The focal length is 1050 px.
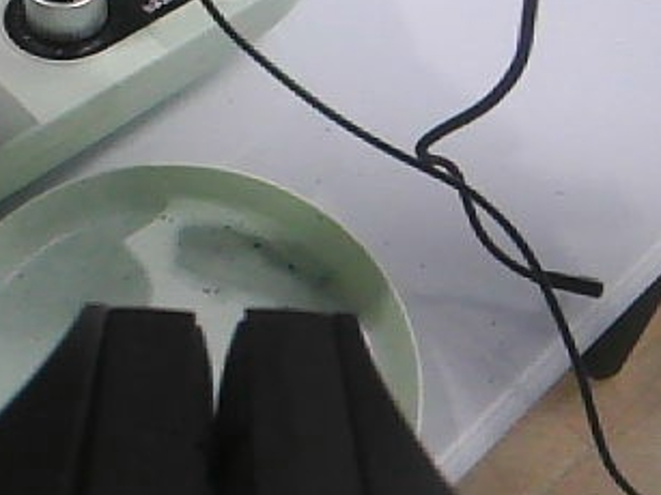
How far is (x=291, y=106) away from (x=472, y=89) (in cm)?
8.9

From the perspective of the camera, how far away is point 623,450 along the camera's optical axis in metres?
1.34

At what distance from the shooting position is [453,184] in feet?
1.56

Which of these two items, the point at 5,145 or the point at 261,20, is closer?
the point at 5,145

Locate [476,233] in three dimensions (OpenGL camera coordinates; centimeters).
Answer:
(6.2, 0.6, -46.4)

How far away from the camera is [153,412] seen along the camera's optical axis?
0.311 ft

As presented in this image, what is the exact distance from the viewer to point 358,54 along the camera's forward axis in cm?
51.7

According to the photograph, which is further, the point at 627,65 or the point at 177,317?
the point at 627,65

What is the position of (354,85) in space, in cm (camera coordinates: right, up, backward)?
(1.2, 7.8, -50.5)

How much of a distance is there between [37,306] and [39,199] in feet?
0.14

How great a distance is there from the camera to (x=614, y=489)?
131.7 centimetres

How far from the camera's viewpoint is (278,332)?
0.355 ft

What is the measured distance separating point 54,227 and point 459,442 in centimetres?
17.9

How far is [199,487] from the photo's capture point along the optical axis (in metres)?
0.09

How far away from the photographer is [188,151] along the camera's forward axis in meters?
0.47

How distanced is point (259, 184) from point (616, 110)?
18.6 cm

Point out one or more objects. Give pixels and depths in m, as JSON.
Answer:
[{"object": "pale green plate", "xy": [179, 246], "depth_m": 0.435}]

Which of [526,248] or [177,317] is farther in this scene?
[526,248]
